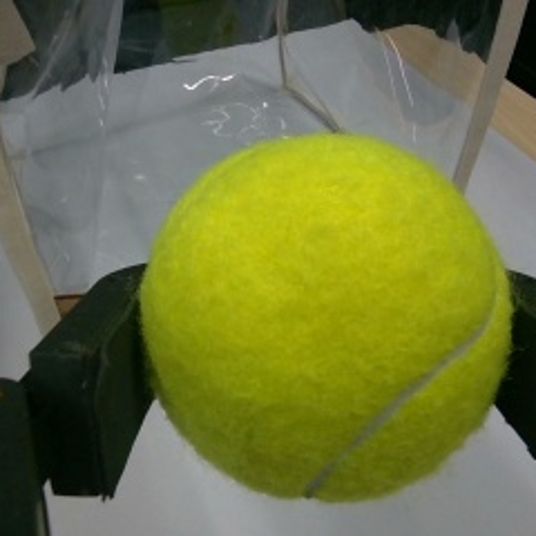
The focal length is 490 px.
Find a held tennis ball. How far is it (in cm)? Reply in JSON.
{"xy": [327, 320], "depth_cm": 6.7}
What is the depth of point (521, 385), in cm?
8.4
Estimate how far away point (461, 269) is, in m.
0.07
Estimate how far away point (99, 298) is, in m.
0.08
